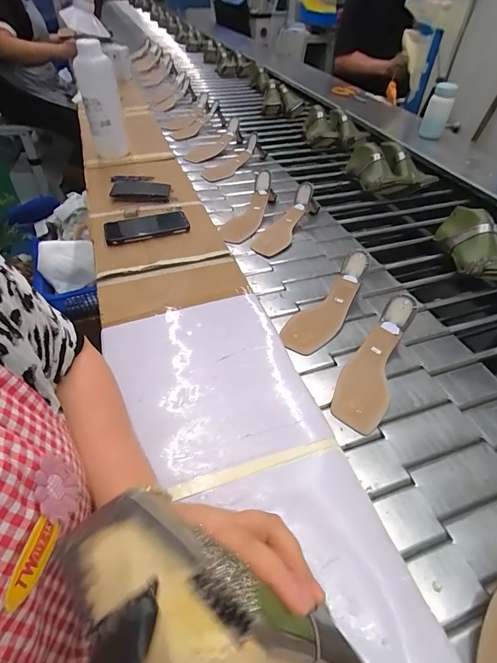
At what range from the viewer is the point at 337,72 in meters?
1.88

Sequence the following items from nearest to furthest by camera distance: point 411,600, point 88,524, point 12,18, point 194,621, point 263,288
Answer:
point 194,621 < point 88,524 < point 411,600 < point 263,288 < point 12,18

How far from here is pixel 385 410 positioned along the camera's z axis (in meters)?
0.49

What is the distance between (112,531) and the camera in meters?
0.19

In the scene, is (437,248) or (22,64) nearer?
(437,248)

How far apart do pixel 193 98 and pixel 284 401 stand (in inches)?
58.44

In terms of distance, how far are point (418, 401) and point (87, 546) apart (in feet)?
1.51

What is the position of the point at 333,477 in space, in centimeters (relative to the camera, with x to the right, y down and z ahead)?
(9.4, 16.1, 38.9)

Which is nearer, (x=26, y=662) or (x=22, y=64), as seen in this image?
(x=26, y=662)

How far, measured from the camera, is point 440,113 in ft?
3.90

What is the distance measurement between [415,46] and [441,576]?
203.2 cm

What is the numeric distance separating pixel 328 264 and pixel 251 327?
0.28 metres

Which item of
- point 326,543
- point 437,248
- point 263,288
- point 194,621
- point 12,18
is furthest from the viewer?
point 12,18

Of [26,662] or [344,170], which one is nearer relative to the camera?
[26,662]

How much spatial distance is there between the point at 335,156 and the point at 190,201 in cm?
58.7

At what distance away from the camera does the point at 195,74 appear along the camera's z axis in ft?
6.75

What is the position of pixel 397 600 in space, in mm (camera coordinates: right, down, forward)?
(133, 240, 316)

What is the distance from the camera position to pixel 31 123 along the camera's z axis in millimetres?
1748

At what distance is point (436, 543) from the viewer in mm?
387

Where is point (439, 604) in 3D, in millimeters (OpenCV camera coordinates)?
(188, 269, 348)

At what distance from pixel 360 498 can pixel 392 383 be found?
0.21 m

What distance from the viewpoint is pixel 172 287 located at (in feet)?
1.97

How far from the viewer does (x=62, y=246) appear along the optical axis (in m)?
0.85
